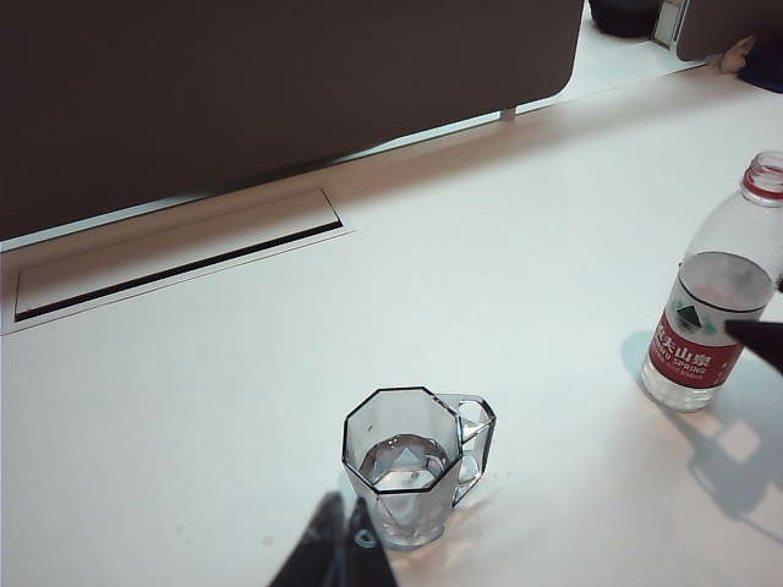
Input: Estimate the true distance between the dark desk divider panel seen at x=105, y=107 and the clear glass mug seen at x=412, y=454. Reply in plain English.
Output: My estimate is 498 mm.
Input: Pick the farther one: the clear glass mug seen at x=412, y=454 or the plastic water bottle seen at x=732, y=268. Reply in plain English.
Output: The clear glass mug is further away.
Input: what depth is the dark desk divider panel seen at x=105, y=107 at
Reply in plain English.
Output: Maybe 608 mm.
